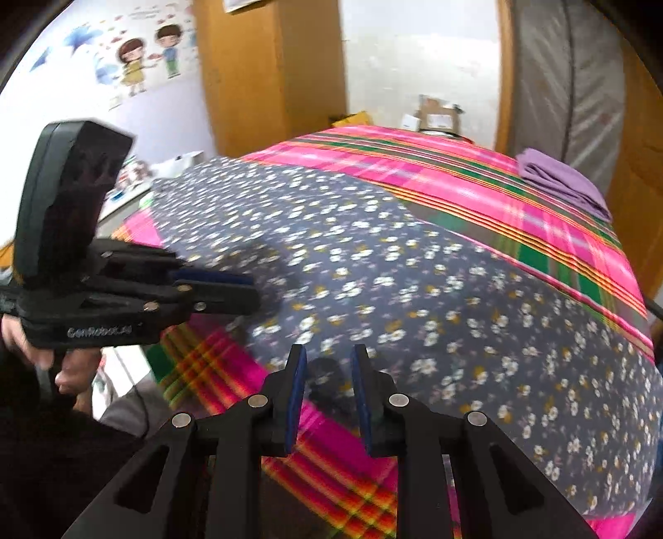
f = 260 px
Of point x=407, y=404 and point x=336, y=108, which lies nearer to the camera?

point x=407, y=404

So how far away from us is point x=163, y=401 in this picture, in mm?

127

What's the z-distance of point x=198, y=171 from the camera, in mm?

418

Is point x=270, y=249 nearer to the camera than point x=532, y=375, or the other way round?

point x=532, y=375

